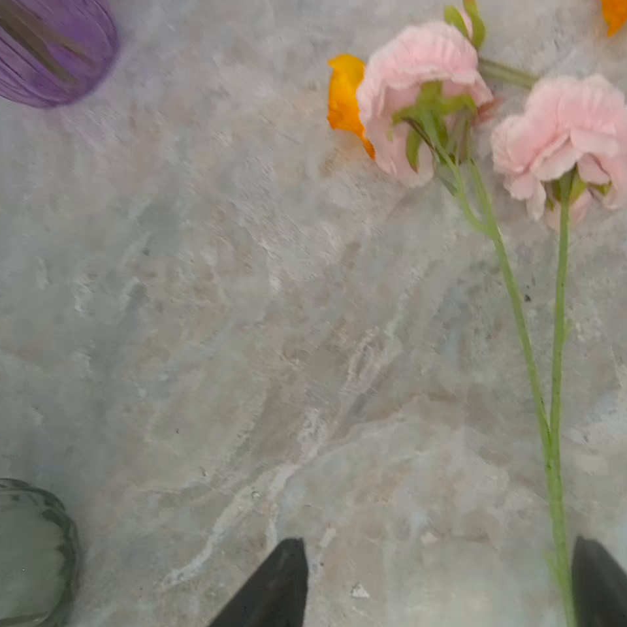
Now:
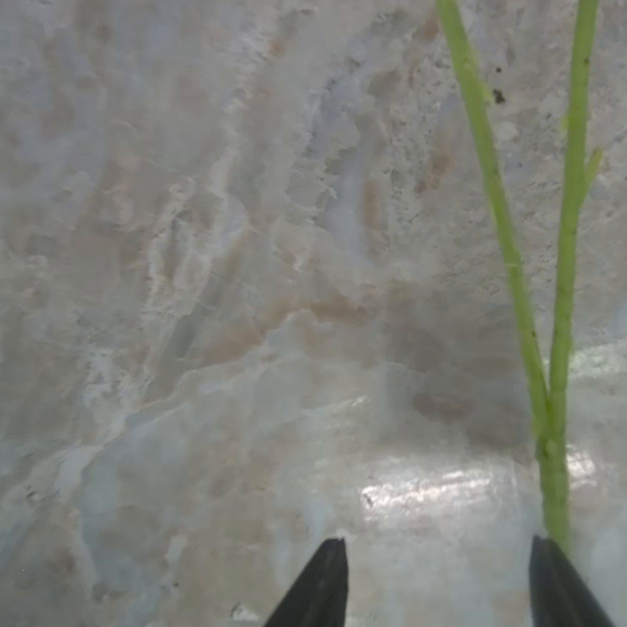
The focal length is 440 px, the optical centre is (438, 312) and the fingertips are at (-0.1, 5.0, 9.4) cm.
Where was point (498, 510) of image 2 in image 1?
[525, 527]
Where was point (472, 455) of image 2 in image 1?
[511, 488]
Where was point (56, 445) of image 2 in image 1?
[276, 462]
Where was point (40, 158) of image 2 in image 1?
[309, 314]
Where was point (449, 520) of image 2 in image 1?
[496, 532]
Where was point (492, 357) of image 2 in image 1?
[523, 428]
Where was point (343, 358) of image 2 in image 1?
[441, 423]
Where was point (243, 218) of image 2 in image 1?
[399, 346]
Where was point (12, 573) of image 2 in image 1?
[227, 545]
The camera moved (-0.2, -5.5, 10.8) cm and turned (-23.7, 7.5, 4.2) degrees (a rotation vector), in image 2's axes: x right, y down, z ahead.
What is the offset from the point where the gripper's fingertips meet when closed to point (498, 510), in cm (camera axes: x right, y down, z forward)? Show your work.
Same point in image 1: (525, 527)
Lens distortion: small
With the camera's turn undone = (525, 527) rotated by (23.7, -7.5, -4.2) degrees = (467, 324)
Parallax in y = 324 - 510 = -186 px
Pixels from centre = 324 - 312 = 12 px
Depth = (focal length * move down - pixels from centre * move ahead) / parallax = (440 * (-5.5) - 12 * 10.8) / (-186) = (-2420 - 129.6) / (-186) = -2549.6 / (-186) = 13.7 cm
Right of the camera ~ 1.9 cm
Down from the camera ~ 5.8 cm
From the fingertips = (right, down, depth) - fingertips = (1.9, 5.8, 13.7) - (-0.1, 5.0, 9.4) = (2.0, 0.8, 4.3) cm
Between the fingers? no
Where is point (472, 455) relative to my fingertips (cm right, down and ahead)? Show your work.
Same point in image 1: (511, 488)
Lens distortion: small
With the camera's turn undone = (511, 488) rotated by (23.7, -7.5, -4.2) degrees = (454, 293)
Parallax in y = 293 - 455 = -162 px
Pixels from centre = 293 - 312 = -19 px
Depth = (focal length * move down - pixels from centre * move ahead) / parallax = (440 * (-5.5) - (-19) * 10.8) / (-162) = (-2420 - (-205.2)) / (-162) = -2214.8 / (-162) = 13.7 cm
Right of the camera ~ 1.1 cm
Down from the camera ~ 4.2 cm
From the fingertips = (right, down, depth) - fingertips = (1.1, 4.2, 13.7) - (-0.1, 5.0, 9.4) = (1.2, -0.8, 4.3) cm
Between the fingers? no
